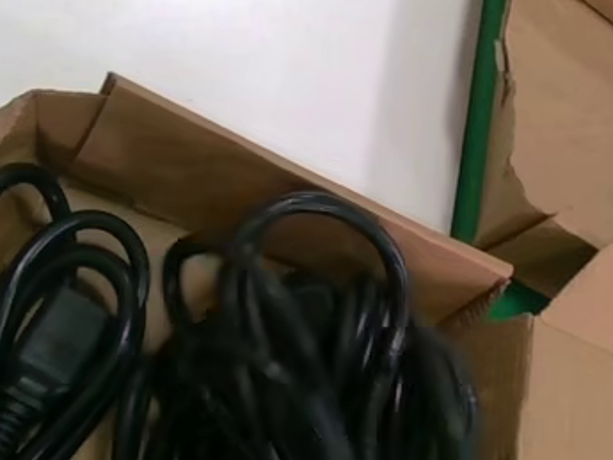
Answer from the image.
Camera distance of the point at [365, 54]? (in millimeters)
Roughly 372 mm.

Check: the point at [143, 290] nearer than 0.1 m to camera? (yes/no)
No

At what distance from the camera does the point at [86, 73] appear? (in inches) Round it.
Roughly 12 in.

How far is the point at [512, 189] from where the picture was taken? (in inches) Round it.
About 12 in.

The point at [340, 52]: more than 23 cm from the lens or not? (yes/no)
Yes

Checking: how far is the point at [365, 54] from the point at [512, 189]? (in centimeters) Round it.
That's roughly 11 cm.

